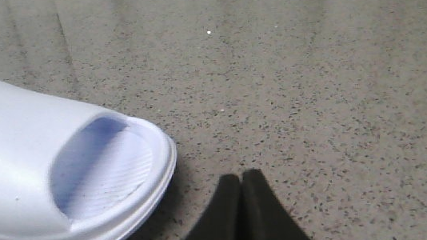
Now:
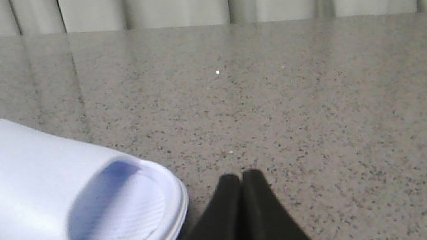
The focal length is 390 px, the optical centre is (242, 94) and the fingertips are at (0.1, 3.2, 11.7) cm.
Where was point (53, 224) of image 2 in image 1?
[35, 179]
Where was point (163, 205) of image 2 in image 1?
[151, 160]
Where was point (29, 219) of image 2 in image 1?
[10, 175]
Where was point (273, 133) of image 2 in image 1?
[265, 91]
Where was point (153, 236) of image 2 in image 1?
[140, 190]
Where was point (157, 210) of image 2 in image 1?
[144, 165]
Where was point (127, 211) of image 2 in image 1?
[114, 167]
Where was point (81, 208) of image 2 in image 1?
[65, 164]
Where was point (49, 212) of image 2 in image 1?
[30, 168]
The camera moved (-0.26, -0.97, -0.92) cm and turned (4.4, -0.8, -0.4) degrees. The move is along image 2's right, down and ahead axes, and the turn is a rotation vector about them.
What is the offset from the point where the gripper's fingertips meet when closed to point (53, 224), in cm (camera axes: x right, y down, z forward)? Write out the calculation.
In image 1: (35, 179)
Lens distortion: small
Without the rotation = (35, 179) rotated by (-4.4, 0.8, 0.4) degrees = (37, 209)
Shift in x = 37 - 53 = -16 px
Pixels from centre = 37 - 242 = -205 px
Depth = (focal length * move right - pixels from centre * move ahead) / shift = (390 * (-0.26) - (-205) * (-0.92)) / (-16) = (-101.4 - 188.6) / (-16) = -290 / (-16) = 18.1 cm
Right of the camera ≈ -8.6 cm
Down from the camera ≈ 5.9 cm
Offset = (right, down, depth) - fingertips = (-8.6, 5.9, 18.1) - (0.1, 3.2, 11.7) = (-8.7, 2.7, 6.4) cm
If I closed now, would that point be between the fingertips? no
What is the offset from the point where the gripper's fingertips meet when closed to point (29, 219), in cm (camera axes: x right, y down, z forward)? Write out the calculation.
In image 1: (10, 175)
Lens distortion: small
Without the rotation = (10, 175) rotated by (-4.4, 0.8, 0.4) degrees = (12, 204)
Shift in x = 12 - 29 = -17 px
Pixels from centre = 12 - 242 = -230 px
Depth = (focal length * move right - pixels from centre * move ahead) / shift = (390 * (-0.26) - (-230) * (-0.92)) / (-17) = (-101.4 - 211.6) / (-17) = -313 / (-17) = 18.4 cm
Right of the camera ≈ -9.9 cm
Down from the camera ≈ 5.8 cm
Offset = (right, down, depth) - fingertips = (-9.9, 5.8, 18.4) - (0.1, 3.2, 11.7) = (-10.0, 2.6, 6.7) cm
If I closed now, would that point be between the fingertips? no
